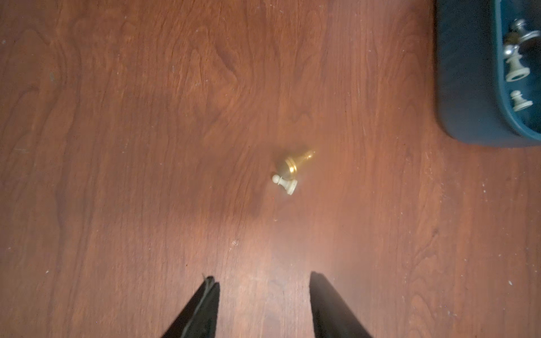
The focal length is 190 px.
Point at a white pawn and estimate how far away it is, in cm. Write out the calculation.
Position in the image: (288, 184)
Edges: (272, 180), (295, 188)
Apparent span = √((295 − 272)² + (188 − 180)²) = 24 px
True span ≈ 2.4 cm
Distance from the camera = focal length × true span / apparent span = 190 × 2.4 / 24 = 19.0 cm
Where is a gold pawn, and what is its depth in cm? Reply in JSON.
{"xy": [288, 167], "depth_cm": 18.1}
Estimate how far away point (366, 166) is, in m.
0.220
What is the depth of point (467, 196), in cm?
23.9
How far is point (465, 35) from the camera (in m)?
0.208
